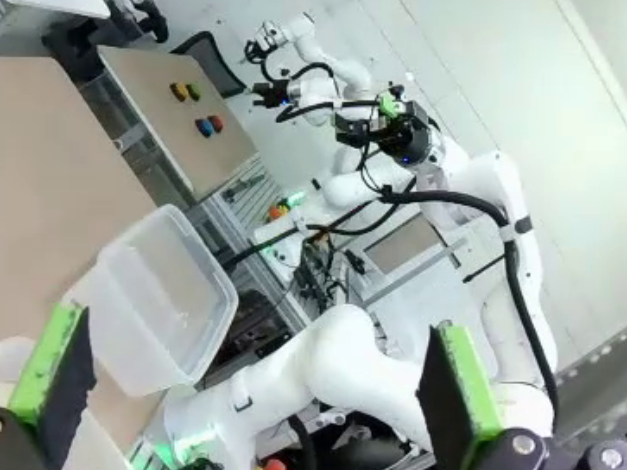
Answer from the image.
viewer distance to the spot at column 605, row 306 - 3.17 m
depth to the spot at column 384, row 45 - 2.81 m
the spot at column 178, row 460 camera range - 1.03 m
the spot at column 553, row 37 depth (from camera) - 2.80 m
